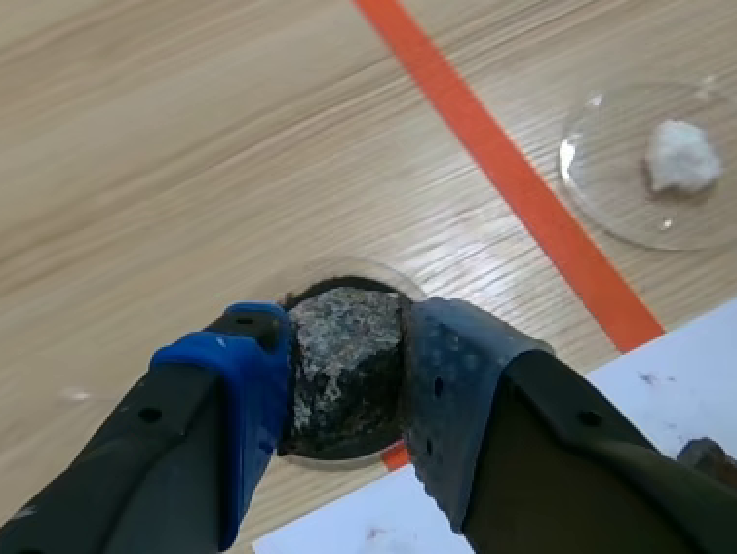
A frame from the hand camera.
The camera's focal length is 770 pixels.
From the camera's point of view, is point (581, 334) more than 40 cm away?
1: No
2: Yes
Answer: 1: No
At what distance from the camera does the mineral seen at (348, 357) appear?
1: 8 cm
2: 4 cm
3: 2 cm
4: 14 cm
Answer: 4: 14 cm
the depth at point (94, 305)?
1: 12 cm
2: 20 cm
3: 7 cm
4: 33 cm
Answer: 4: 33 cm
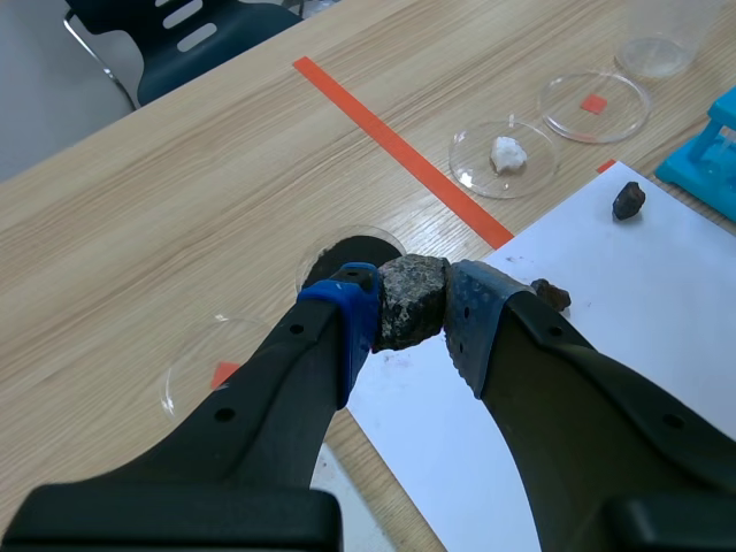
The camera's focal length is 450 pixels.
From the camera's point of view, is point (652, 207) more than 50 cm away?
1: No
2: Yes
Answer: 1: No
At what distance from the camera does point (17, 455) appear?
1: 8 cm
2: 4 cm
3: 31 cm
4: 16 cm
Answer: 3: 31 cm
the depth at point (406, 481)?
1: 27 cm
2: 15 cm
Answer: 1: 27 cm
